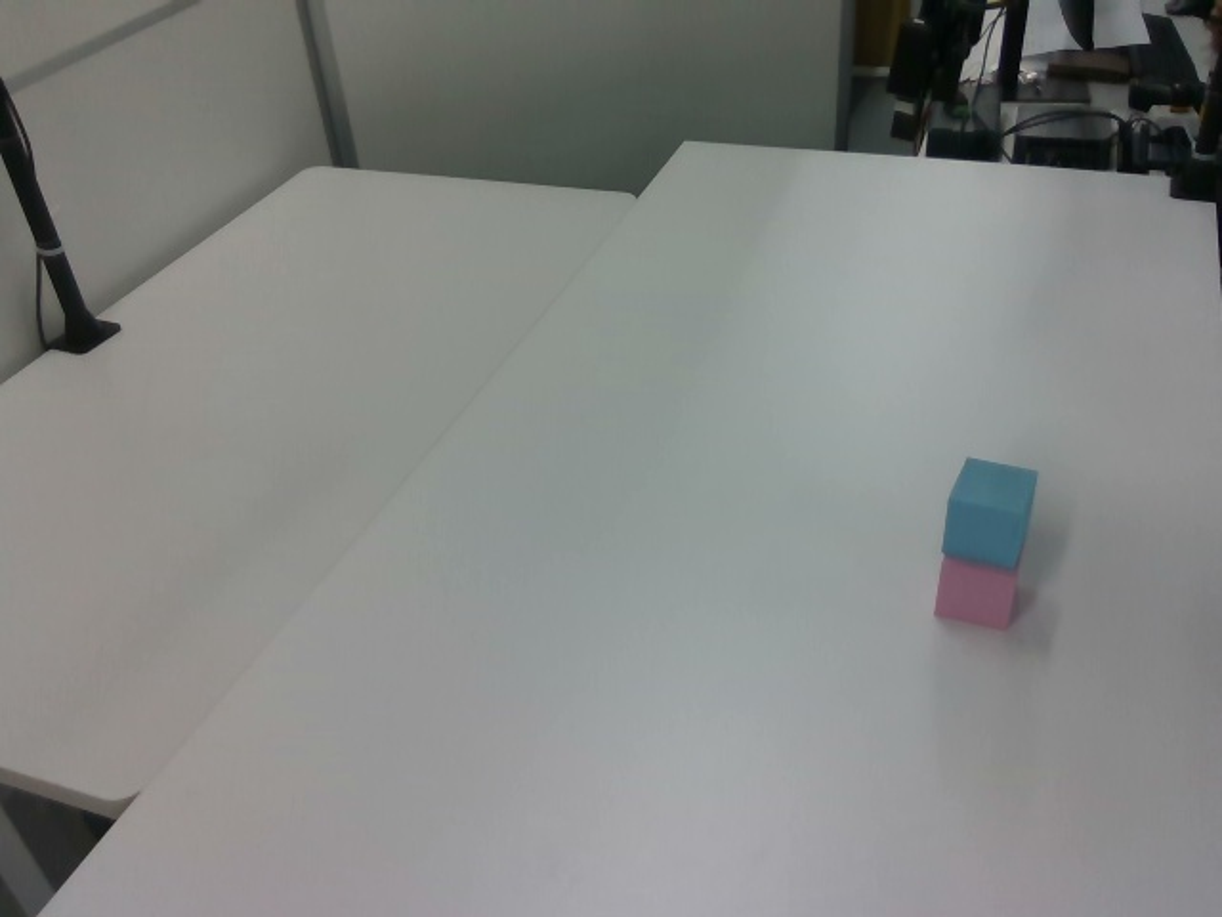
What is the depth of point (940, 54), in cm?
94.2
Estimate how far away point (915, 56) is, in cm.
91.7
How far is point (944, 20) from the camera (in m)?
0.924
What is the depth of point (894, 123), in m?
0.973
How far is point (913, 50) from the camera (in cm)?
91.8
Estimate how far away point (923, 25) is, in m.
0.907
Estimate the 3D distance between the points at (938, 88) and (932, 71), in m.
0.103
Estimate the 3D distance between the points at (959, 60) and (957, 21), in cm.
8.3
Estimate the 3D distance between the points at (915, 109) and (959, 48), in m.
0.088
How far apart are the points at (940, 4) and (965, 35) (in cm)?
7.0
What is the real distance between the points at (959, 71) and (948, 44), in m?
0.087
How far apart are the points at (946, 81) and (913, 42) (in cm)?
13.3
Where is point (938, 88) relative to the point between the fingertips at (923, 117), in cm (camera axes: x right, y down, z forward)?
2.0, -3.2, 2.3
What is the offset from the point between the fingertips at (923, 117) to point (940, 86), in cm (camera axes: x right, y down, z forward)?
2.1, -3.4, 2.1
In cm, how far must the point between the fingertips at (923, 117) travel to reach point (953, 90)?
4.6
